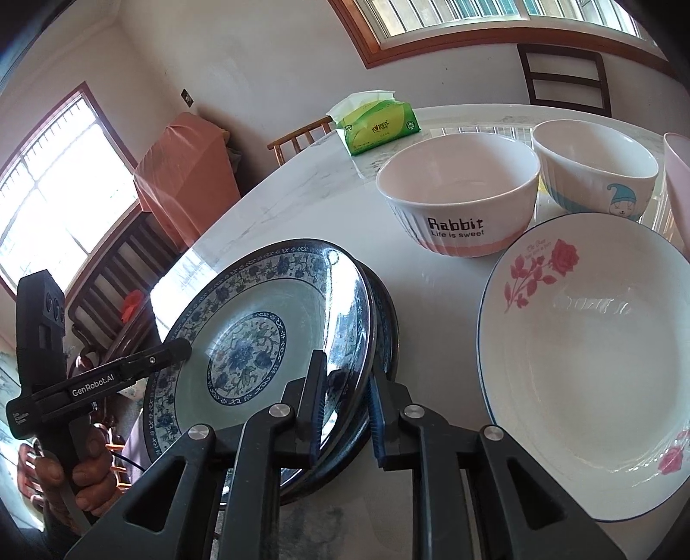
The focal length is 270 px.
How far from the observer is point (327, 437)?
9.7 cm

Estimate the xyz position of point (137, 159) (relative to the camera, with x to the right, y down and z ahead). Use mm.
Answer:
(-2112, -1363, 1847)

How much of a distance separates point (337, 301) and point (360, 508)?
0.12 meters

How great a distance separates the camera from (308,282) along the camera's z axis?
18.2 centimetres

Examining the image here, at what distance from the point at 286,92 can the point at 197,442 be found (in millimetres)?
1756

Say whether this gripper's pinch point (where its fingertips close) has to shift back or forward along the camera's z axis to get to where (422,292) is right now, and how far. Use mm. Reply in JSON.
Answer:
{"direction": "forward", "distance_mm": 46}

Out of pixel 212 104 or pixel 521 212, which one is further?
pixel 212 104

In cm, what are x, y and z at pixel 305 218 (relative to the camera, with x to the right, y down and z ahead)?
(-5.0, -9.5, 33.0)

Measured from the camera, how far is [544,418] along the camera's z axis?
0.295 ft

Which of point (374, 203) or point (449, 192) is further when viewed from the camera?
point (374, 203)

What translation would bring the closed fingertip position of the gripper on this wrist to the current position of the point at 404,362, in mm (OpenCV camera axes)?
(34, 4, 19)

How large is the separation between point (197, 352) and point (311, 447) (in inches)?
7.01

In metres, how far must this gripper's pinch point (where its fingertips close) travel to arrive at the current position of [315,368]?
0.03

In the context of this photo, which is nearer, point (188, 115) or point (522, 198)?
point (522, 198)

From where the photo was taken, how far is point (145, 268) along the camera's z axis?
2.11 m

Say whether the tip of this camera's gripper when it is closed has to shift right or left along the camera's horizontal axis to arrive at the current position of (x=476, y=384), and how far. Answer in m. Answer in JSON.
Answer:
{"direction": "right", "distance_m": 0.068}

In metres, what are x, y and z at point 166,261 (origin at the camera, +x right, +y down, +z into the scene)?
(-1.803, -0.318, 2.254)

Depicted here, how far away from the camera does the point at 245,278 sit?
21.7 centimetres

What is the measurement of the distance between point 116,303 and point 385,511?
2.93 meters

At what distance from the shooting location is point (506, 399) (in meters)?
0.09

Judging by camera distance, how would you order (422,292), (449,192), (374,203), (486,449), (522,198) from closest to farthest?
(486,449), (522,198), (422,292), (449,192), (374,203)

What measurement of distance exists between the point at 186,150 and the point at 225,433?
233.5 centimetres

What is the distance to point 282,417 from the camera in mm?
73

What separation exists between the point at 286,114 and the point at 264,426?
1.82 metres

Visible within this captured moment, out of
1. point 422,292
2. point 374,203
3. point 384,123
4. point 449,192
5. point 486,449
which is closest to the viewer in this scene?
point 486,449

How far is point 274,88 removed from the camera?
1260 mm

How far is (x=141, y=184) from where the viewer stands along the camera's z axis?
165.7cm
